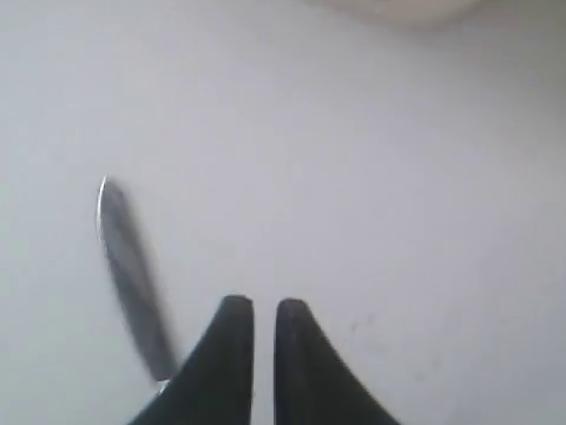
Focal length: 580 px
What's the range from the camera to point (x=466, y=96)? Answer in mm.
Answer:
288 millimetres
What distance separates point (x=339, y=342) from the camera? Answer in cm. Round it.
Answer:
27 centimetres
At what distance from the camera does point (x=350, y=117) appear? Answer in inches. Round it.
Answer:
11 inches
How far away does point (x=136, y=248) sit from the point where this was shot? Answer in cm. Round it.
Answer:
27 centimetres
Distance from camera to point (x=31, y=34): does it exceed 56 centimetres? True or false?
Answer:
False
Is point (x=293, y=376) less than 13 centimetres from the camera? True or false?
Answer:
True
